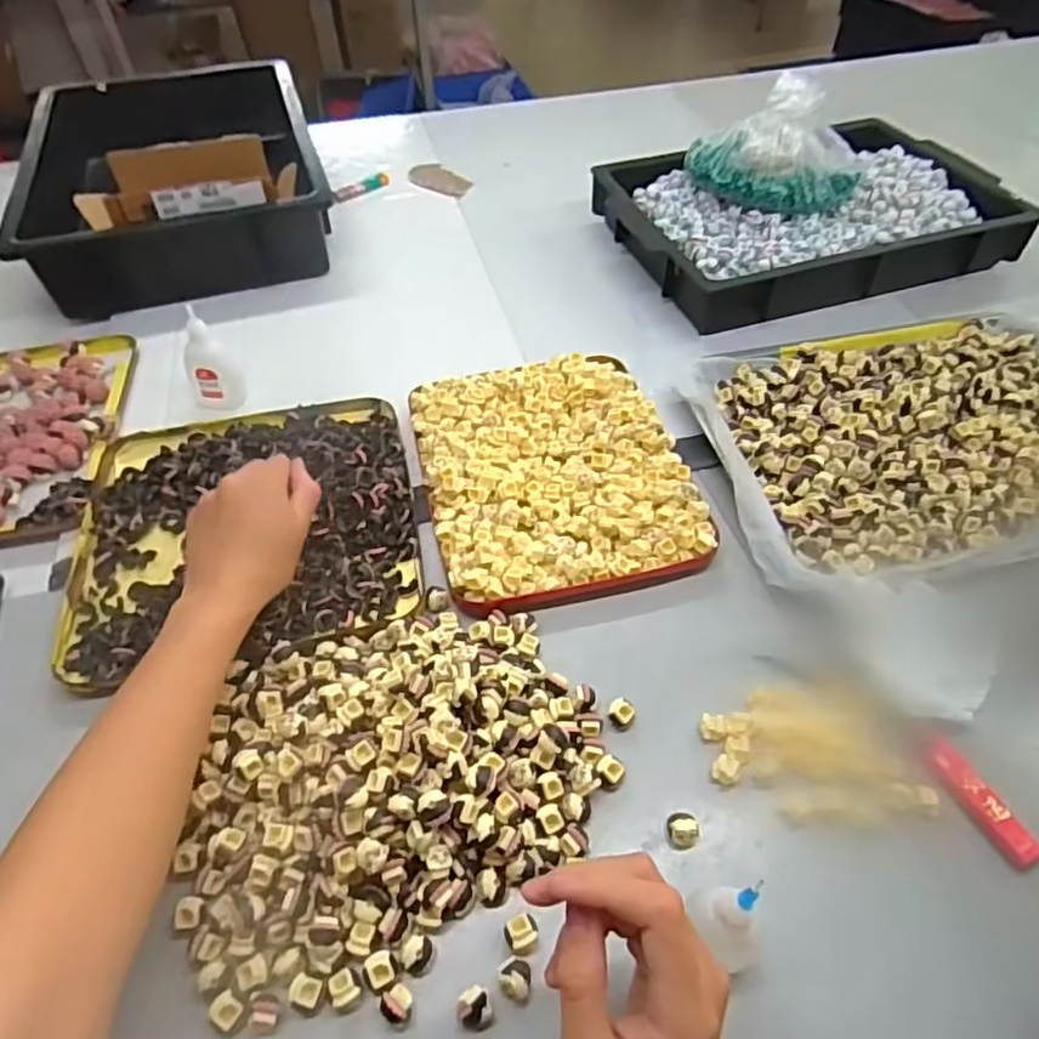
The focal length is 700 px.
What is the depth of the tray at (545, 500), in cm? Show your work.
Edges: (432, 528), (690, 469)
Physical size ≈ 21.0 cm
Size in the image = √((690 - 432)² + (528 - 469)²) = 265 px
Distance from the camera = focal length · physical size / size in the image = 700 · 21.0 / 265 = 55.5 cm
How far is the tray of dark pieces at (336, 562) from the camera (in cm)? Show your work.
Edges: (66, 587), (416, 528)
Physical size ≈ 27.1 cm
Size in the image = √((416 - 66)² + (587 - 528)²) = 355 px
Distance from the camera = focal length · physical size / size in the image = 700 · 27.1 / 355 = 53.4 cm
